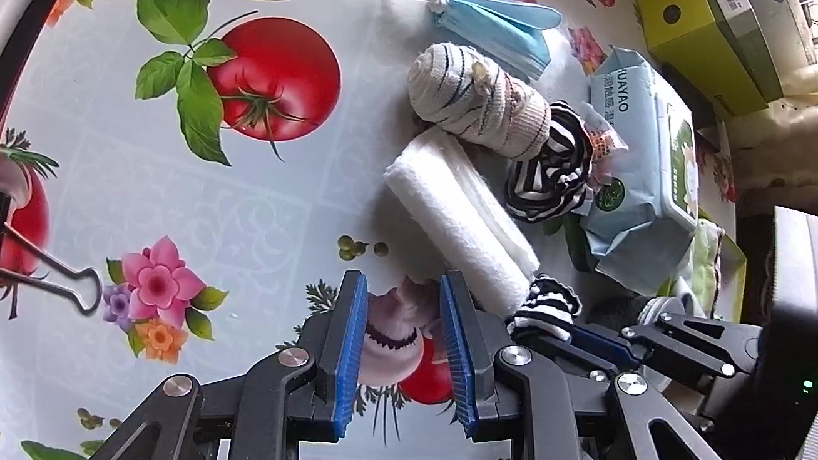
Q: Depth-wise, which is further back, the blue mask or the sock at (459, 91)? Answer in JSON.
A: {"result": "blue mask"}
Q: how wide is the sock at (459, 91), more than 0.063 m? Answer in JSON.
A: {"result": false}
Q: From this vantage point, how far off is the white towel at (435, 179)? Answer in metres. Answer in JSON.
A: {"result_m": 0.184}
